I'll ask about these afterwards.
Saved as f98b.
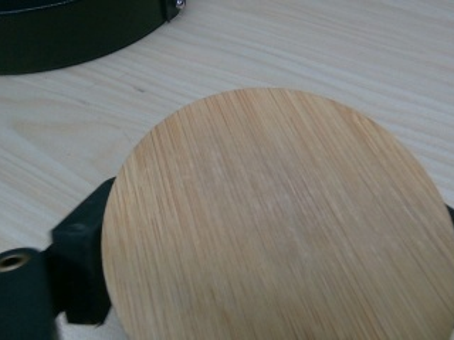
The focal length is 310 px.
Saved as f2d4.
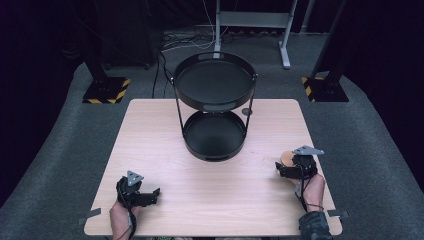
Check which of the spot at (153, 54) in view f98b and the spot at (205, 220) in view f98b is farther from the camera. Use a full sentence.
Of the spot at (153, 54) in view f98b and the spot at (205, 220) in view f98b, the more remote from the camera is the spot at (153, 54) in view f98b.

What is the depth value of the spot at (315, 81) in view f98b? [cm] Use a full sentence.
The spot at (315, 81) in view f98b appears at a camera distance of 20.8 centimeters.

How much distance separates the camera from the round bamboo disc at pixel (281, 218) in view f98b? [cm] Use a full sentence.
As far as I can tell, the round bamboo disc at pixel (281, 218) in view f98b is 6.7 centimeters from the camera.

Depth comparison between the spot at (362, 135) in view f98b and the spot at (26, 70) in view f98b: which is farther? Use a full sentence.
Comparing how far the spot at (362, 135) in view f98b and the spot at (26, 70) in view f98b are from the camera, the farther is the spot at (26, 70) in view f98b.

